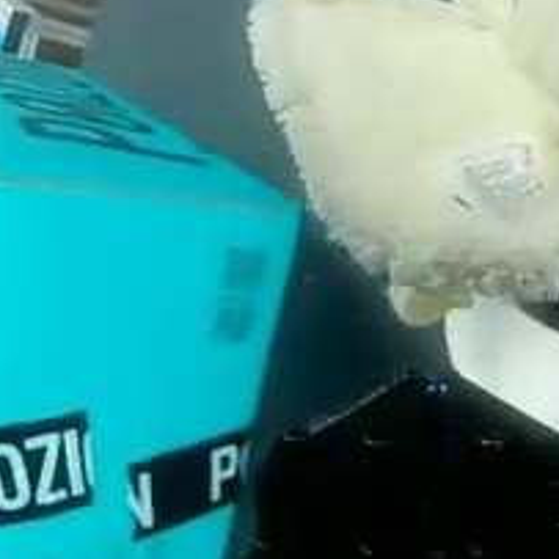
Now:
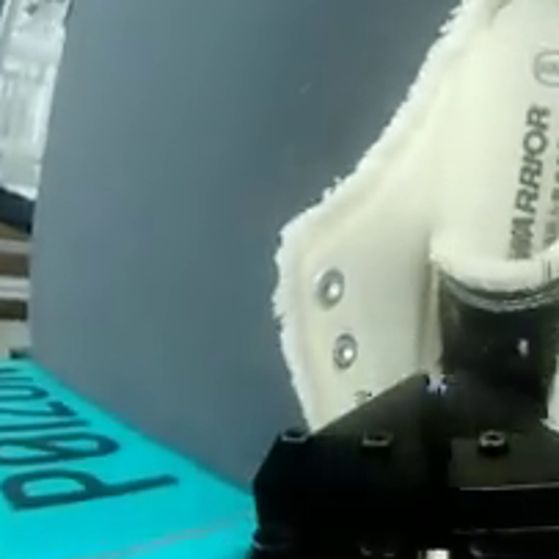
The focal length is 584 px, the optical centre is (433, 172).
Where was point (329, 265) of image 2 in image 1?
out of view
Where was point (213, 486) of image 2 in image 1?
[251, 183]
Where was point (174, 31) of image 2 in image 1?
out of view
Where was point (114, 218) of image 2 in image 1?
out of view
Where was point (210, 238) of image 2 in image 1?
out of view
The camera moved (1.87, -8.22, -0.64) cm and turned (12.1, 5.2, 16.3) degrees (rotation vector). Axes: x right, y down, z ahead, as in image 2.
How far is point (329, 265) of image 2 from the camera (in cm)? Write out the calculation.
In image 1: out of view, so can't triangulate
Estimated depth ≈ 14.9 cm
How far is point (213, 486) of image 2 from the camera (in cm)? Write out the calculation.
In image 1: (251, 183)
Lens distortion: too large to triangulate
Estimated depth ≈ 27.7 cm
